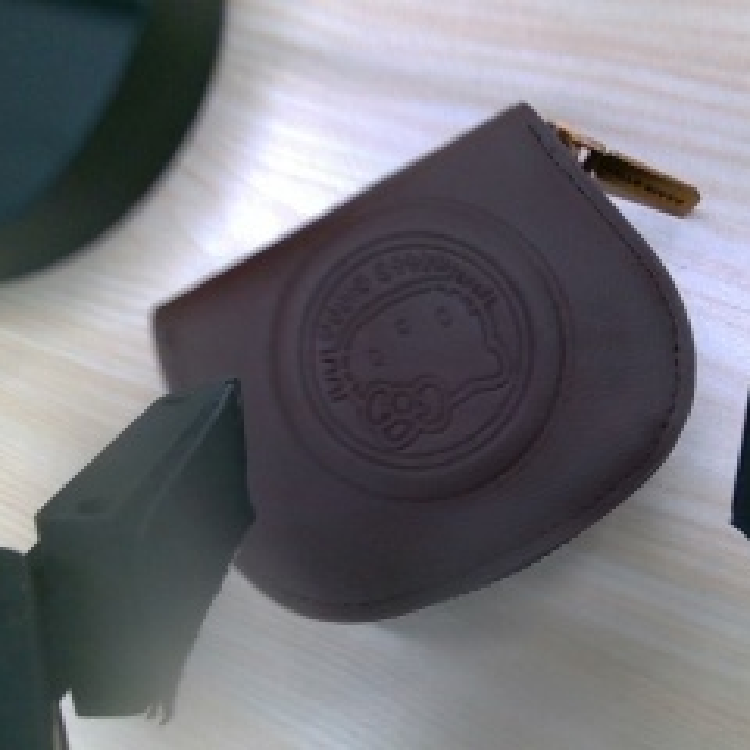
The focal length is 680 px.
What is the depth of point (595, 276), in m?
0.133
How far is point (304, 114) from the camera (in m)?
0.175
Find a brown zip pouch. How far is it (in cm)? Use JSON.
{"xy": [451, 339], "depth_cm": 13.7}
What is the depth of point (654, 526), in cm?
15.5
